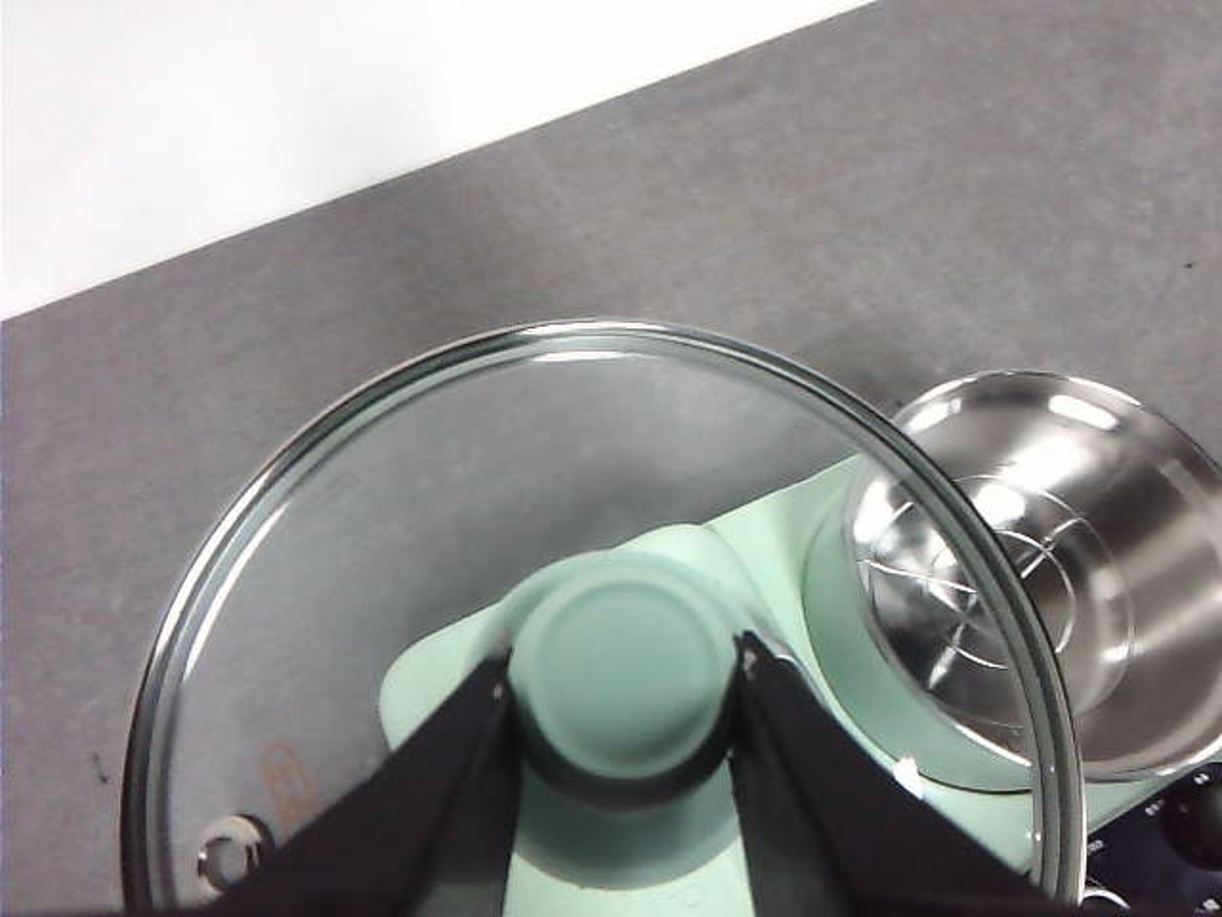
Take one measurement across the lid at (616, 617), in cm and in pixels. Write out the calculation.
Real size ≈ 15.0 cm
Endpoints: (165, 617), (1035, 617)
Size in pixels = 1035 - 165 = 870 px
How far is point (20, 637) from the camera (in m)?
0.444
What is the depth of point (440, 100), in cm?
53.0
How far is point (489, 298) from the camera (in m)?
0.532
